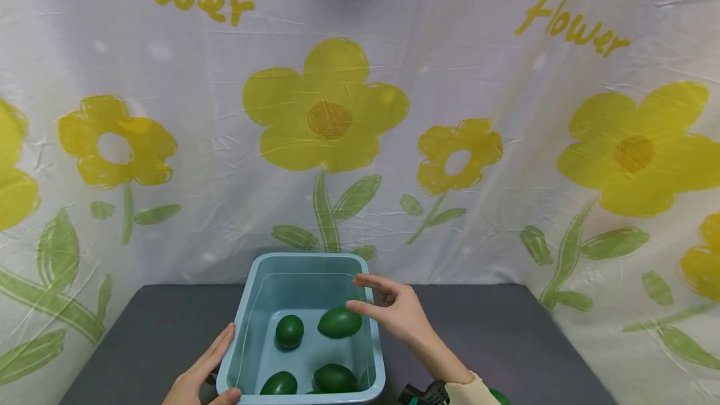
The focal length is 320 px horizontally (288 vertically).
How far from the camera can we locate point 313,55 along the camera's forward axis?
0.494m

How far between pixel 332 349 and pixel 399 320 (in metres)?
0.269

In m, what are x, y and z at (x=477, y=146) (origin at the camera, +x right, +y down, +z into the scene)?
(0.227, -0.120, 0.634)

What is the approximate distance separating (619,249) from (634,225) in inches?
2.47

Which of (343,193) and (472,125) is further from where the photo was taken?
(343,193)

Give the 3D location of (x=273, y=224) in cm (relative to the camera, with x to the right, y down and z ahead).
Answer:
(-18.5, 5.3, 67.5)

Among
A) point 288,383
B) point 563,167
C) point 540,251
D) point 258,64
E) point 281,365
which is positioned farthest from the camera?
point 540,251

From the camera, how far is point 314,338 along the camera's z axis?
64.9cm

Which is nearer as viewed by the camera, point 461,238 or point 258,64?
point 258,64

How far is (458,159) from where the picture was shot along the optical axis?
63.4 centimetres

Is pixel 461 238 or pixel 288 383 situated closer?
pixel 288 383

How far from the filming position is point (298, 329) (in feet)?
2.128

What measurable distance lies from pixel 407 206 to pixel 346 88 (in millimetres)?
301

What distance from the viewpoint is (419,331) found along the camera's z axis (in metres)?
0.436

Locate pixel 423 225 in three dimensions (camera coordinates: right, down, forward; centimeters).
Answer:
(14.4, 5.8, 73.5)

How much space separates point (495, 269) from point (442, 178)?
1.242ft

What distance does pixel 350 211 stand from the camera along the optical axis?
69.8 cm

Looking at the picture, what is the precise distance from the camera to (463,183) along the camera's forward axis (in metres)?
0.690

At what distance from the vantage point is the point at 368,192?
2.228ft

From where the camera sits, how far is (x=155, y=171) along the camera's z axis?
0.571 meters

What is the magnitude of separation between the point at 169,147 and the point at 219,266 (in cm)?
34.5

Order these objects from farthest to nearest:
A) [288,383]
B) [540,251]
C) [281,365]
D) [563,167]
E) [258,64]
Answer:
[540,251] → [563,167] → [281,365] → [288,383] → [258,64]

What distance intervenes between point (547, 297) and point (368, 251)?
46.7 centimetres
